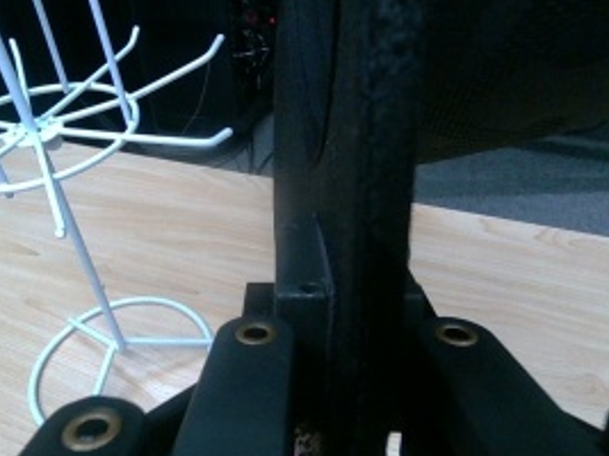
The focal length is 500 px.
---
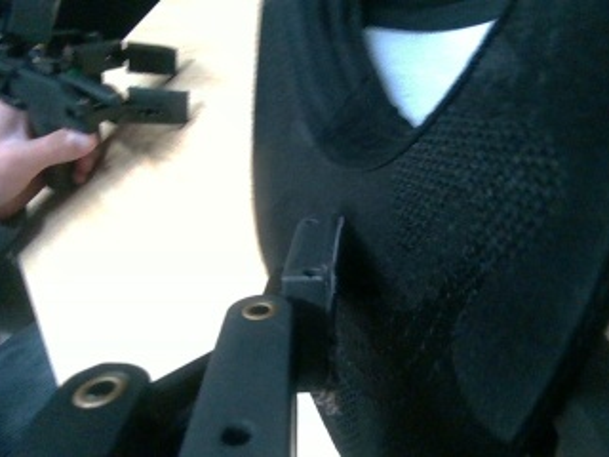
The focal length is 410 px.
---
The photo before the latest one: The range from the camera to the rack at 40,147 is 221 mm.
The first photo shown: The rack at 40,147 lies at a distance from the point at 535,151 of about 1845 mm.
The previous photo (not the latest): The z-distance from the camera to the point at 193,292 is 427 mm.
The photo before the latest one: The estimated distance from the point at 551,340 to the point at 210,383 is 386 mm.
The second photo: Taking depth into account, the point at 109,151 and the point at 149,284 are 183 mm apart.
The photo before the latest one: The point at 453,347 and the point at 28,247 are 499 mm apart.
